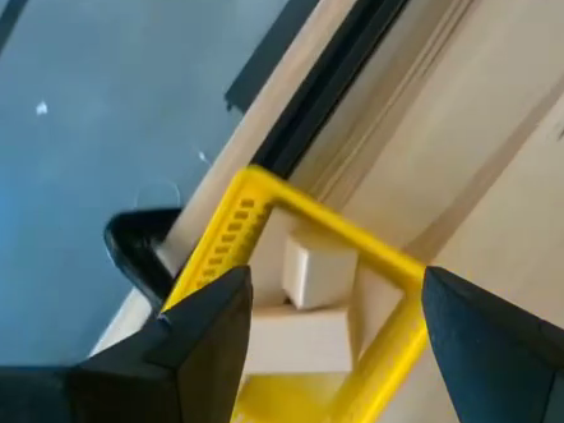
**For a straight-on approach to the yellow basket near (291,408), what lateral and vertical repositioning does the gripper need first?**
Left: 2.0 cm, down: 14.0 cm.

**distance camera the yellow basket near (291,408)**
25.1 cm.

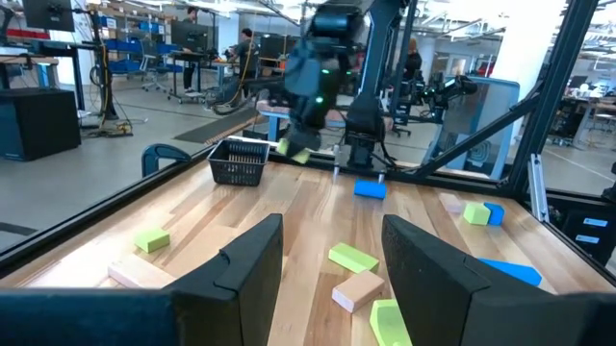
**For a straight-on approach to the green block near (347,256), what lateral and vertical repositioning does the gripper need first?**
Right: 3.9 cm, down: 18.9 cm.

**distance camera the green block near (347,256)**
41.9 cm.

